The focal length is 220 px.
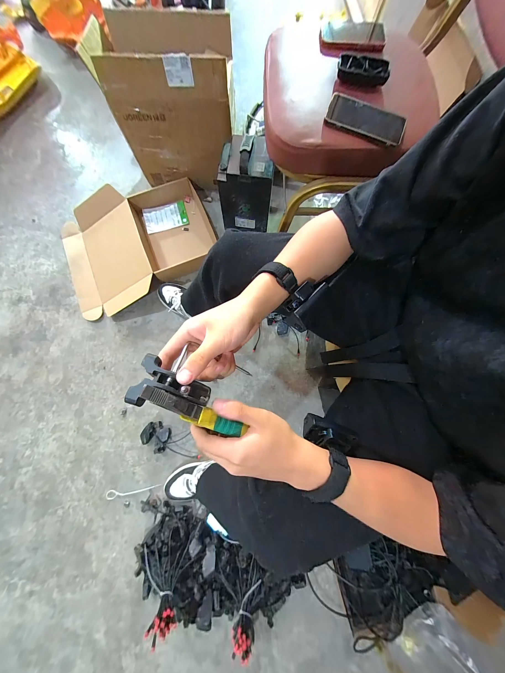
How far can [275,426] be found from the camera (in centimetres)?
24.6

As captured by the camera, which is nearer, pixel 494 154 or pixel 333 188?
pixel 494 154

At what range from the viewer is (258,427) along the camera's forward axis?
0.237 meters

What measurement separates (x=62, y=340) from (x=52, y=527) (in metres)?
0.634

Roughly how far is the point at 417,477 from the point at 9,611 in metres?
1.253

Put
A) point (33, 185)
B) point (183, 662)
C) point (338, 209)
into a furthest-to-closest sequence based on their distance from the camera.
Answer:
point (33, 185)
point (183, 662)
point (338, 209)

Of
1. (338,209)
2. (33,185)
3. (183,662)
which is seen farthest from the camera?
(33,185)

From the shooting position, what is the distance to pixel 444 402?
0.307m

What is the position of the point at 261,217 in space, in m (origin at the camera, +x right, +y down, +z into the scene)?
(0.037, -0.481, 0.878)

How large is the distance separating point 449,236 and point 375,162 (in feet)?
1.165

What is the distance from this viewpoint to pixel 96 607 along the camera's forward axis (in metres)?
0.684

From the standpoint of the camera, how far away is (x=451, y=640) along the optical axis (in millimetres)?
488

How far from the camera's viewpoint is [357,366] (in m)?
0.481

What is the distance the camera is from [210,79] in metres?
0.623

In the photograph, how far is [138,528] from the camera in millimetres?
714

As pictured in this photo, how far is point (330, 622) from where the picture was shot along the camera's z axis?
26.95 inches

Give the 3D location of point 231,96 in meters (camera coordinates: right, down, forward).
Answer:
(-0.067, -0.775, 0.702)

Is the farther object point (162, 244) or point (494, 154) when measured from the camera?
point (162, 244)

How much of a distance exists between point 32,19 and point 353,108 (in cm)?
183.8

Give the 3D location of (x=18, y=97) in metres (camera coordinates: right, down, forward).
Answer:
(-1.146, -1.174, 1.065)

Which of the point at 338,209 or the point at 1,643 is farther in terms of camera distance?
the point at 1,643

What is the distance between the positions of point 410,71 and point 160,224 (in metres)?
0.900

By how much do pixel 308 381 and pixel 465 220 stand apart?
2.139 ft
